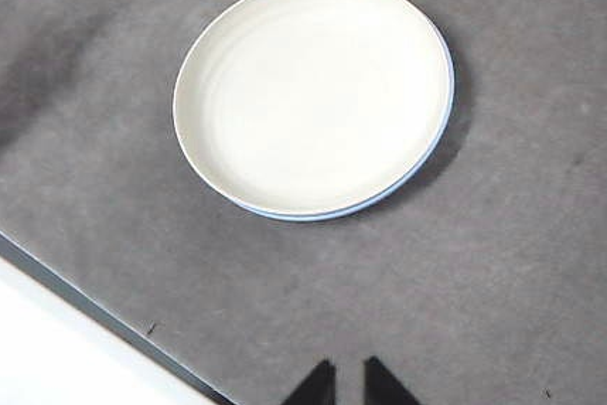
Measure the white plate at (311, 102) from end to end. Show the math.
True size ≈ 19.6 cm
Endpoints: (219, 190), (407, 2)
Size in the image = √((407 - 219)² + (190 - 2)²) = 266 px
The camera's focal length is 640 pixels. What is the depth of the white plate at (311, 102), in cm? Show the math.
Depth = focal length × true size / size in the image = 640 × 19.6 / 266 = 47.2 cm
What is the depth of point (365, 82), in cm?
47.8
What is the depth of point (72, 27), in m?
0.583
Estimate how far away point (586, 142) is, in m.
0.430
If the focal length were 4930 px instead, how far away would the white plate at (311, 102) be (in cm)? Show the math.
Depth = focal length × true size / size in the image = 4930 × 19.6 / 266 = 363.3 cm
